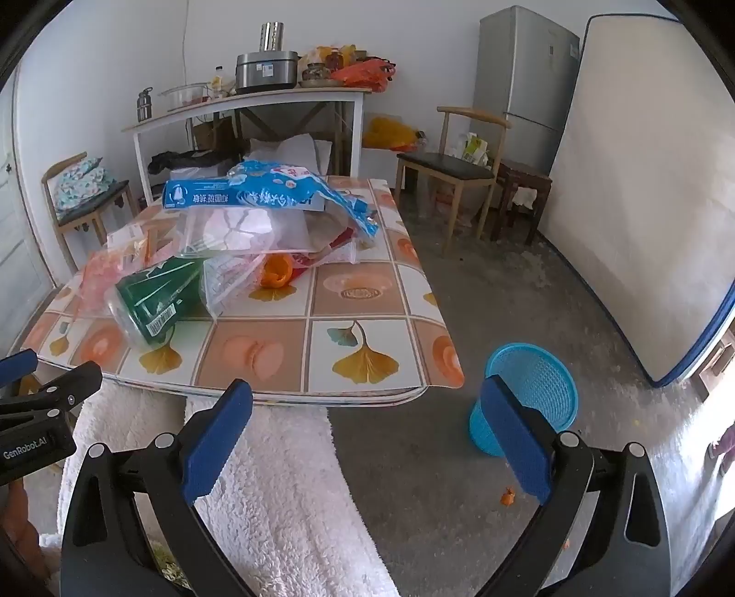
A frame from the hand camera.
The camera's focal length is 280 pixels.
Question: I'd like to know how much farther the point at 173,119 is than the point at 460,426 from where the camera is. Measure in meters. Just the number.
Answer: 0.18

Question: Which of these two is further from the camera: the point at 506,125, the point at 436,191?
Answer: point at 436,191

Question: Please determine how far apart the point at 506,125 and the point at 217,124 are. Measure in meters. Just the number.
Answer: 1.80

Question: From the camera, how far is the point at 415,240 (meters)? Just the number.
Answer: 1.42

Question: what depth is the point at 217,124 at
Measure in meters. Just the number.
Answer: 1.47

